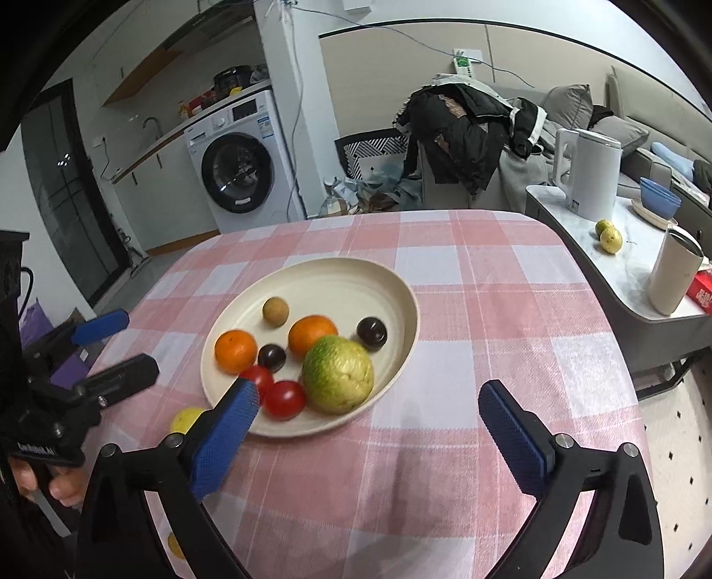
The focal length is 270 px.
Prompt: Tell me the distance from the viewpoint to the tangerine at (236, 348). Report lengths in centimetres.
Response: 22.1

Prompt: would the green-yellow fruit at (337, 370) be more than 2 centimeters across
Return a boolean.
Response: True

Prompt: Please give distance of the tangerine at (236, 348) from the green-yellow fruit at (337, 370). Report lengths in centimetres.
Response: 11.2

